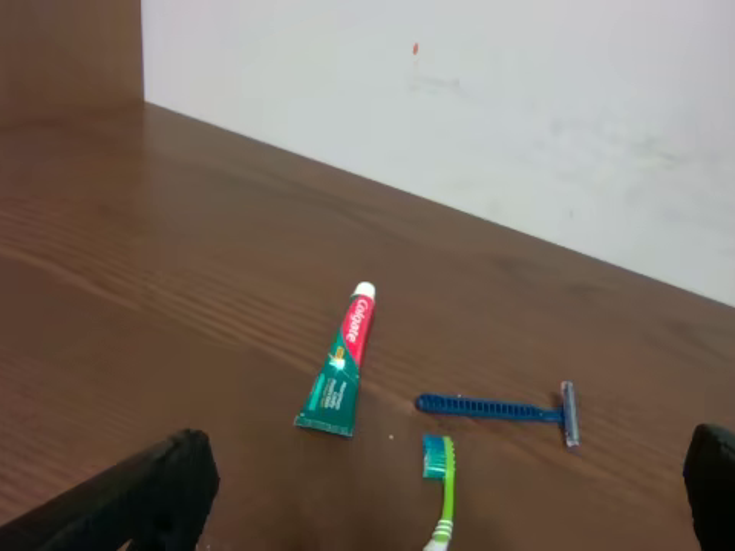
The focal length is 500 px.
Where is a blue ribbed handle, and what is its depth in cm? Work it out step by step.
Position in the image: (443, 404)
Edges: (417, 402), (562, 416)
Size in the image = √((562 − 417)² + (416 − 402)²) = 146 px
Real size ≈ 10.5 cm
Depth = focal length × real size / size in the image = 500 × 10.5 / 146 = 36.0 cm
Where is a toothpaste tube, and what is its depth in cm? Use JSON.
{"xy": [328, 414], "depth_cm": 29.7}
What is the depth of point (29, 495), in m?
0.225
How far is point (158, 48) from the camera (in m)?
0.630
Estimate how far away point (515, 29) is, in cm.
52.0
